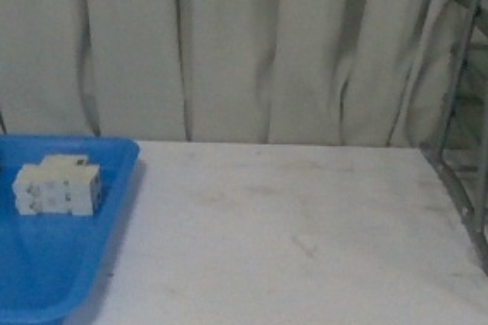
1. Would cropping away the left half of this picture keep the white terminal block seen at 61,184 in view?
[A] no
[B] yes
[A] no
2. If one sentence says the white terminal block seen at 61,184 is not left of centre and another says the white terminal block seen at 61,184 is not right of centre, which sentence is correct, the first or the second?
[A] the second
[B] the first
[A] the second
